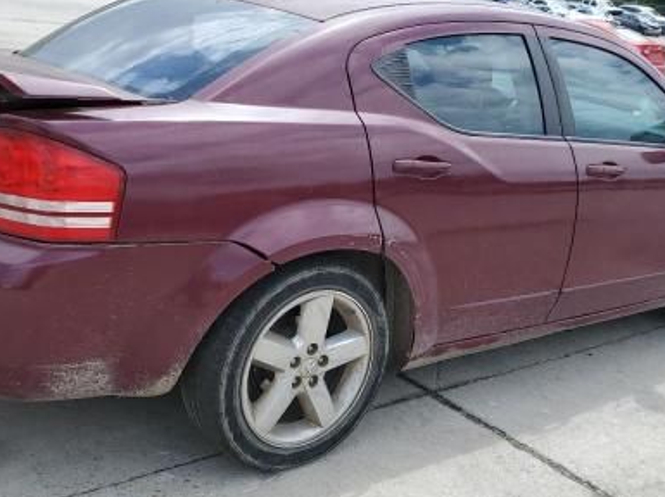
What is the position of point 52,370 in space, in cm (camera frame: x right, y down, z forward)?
(-78, 34, 253)

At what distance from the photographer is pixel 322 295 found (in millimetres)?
2915

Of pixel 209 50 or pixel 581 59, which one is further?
pixel 581 59

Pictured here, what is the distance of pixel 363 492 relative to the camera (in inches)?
117

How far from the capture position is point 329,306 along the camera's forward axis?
9.66 feet

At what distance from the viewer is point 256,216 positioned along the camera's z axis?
8.85ft

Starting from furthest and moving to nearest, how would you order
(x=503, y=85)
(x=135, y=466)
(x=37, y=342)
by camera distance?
(x=503, y=85)
(x=135, y=466)
(x=37, y=342)

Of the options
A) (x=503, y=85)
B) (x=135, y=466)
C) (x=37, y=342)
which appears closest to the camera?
(x=37, y=342)

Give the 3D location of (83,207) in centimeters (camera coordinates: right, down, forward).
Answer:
(-67, -11, 244)

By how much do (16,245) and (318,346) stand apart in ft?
3.37

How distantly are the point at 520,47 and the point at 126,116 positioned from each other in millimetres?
1746

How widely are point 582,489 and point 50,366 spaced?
184 cm

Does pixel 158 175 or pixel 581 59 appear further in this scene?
pixel 581 59

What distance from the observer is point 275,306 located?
280 cm

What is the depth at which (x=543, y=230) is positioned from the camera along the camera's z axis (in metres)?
3.52

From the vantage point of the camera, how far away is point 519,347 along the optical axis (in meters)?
4.34

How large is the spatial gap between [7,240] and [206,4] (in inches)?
57.0

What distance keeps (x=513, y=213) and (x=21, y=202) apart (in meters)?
1.79

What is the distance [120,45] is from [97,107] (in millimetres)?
849

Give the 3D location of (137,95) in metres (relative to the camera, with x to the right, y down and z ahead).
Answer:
(-0.62, -0.49, 2.86)

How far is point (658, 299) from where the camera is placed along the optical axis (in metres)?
4.31

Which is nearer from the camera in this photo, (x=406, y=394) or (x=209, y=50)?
(x=209, y=50)

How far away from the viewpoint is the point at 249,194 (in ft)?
8.77
